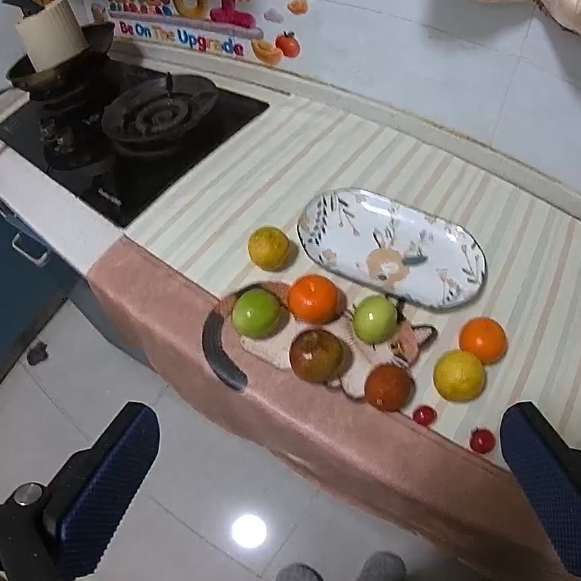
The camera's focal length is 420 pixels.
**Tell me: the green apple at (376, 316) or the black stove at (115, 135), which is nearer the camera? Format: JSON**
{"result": "green apple"}

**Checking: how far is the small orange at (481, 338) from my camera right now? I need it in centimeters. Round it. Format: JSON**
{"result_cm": 49}

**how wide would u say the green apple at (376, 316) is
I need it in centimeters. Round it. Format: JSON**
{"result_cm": 5}

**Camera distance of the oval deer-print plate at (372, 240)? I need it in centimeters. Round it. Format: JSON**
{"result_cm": 62}

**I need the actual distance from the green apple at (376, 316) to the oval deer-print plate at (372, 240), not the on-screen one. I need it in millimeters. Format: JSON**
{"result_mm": 157}

